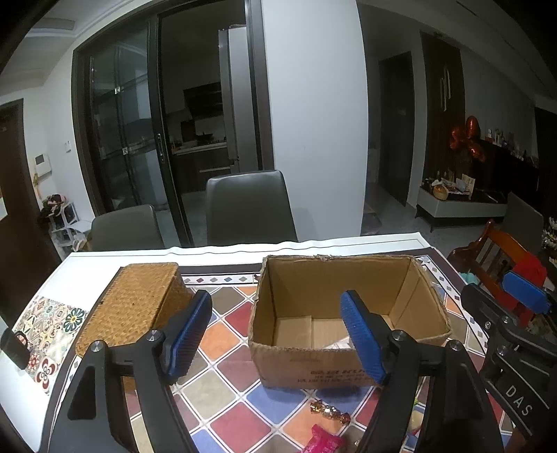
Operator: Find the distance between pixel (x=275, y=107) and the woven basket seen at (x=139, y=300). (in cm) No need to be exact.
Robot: They're about 115 centimeters apart.
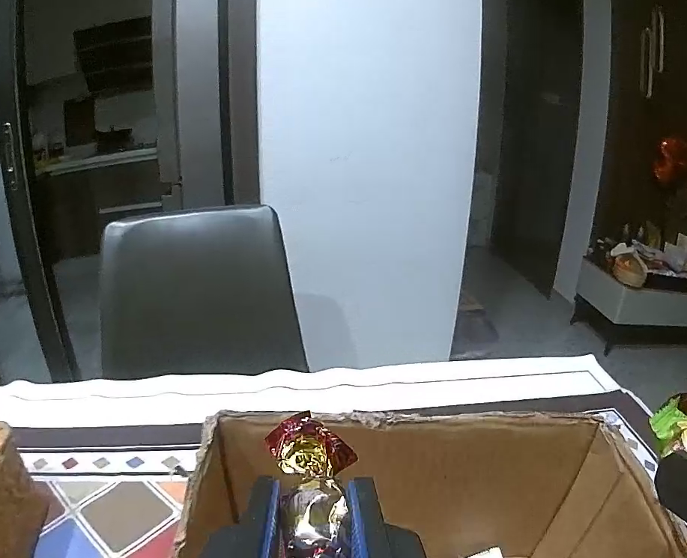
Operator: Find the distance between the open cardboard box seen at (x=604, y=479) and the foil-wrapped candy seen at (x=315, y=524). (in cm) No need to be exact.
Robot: They're about 22 centimeters apart.
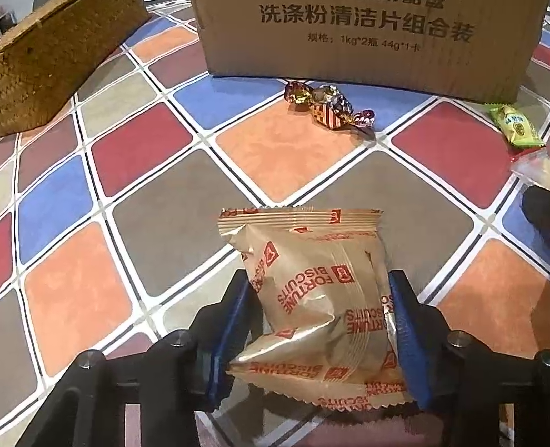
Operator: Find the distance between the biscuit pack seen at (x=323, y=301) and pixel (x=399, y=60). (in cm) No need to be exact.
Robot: They're about 17 centimeters apart.
